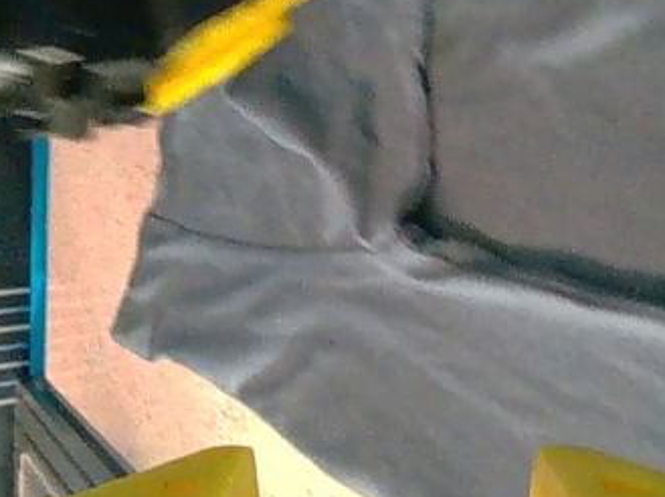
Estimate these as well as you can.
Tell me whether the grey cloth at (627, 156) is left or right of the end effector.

right

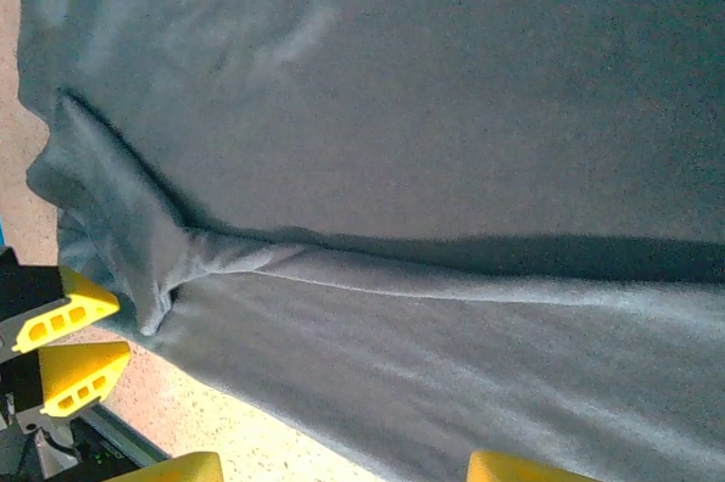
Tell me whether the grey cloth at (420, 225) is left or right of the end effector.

right

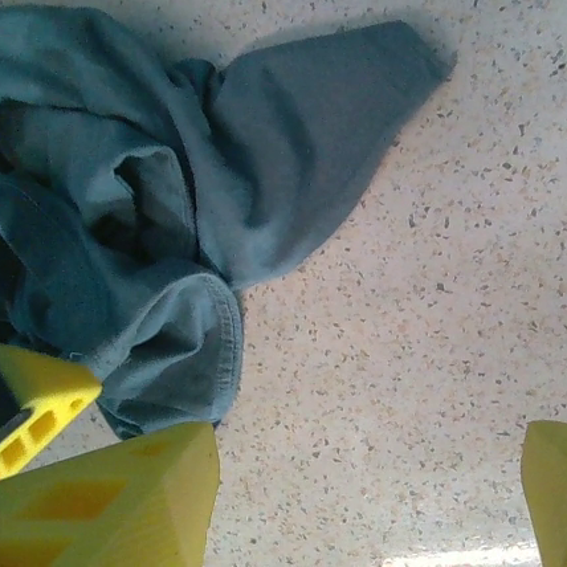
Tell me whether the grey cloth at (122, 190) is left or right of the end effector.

left

